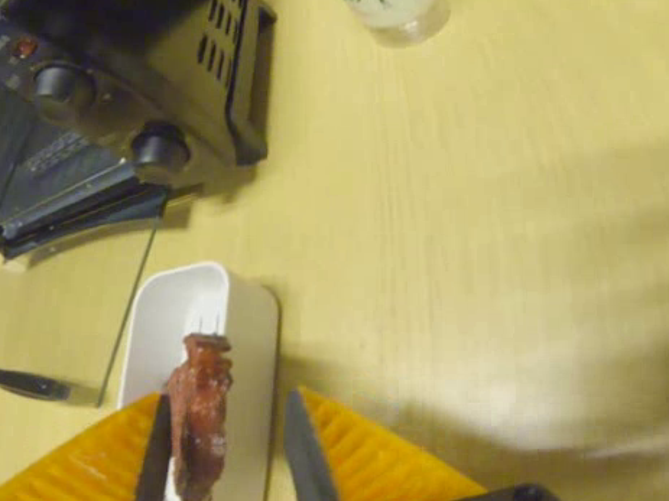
Query: Depth reading at the surface at (91, 223)? Use mm. Digits only.
Result: 346
Query: Depth reading at the surface at (142, 153)? Use mm. Digits only.
Result: 252
Query: Depth reading at the oven at (100, 91)? Use mm. Digits only.
Result: 208
Query: Depth reading at the surface at (369, 57)? Use mm. Digits only.
Result: 304
Query: Depth reading at the surface at (32, 184)? Use mm. Digits only.
Result: 449
